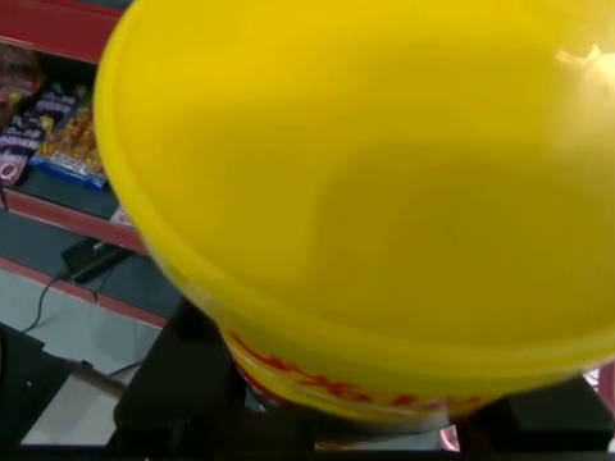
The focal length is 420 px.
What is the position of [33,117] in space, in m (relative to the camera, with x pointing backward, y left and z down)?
(-0.818, 0.541, -0.224)

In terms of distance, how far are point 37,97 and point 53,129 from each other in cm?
13.7

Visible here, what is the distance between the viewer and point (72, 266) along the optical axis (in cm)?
109.4

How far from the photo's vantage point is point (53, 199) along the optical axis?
2.405 ft

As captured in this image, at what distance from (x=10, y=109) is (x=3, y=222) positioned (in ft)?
1.679

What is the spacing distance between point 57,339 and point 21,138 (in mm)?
609

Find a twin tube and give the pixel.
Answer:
[409, 191]

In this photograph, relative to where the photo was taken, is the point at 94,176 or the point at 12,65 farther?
the point at 12,65

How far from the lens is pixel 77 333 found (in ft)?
3.747

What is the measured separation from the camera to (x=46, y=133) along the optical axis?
792mm

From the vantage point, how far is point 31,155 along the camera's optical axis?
76.7cm

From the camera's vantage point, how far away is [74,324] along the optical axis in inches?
45.29

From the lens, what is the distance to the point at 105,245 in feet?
3.657

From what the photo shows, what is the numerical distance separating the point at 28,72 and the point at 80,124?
24.9 cm

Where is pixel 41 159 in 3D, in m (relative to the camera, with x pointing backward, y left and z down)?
(-0.743, 0.477, -0.127)

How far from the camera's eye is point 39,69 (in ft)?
2.909
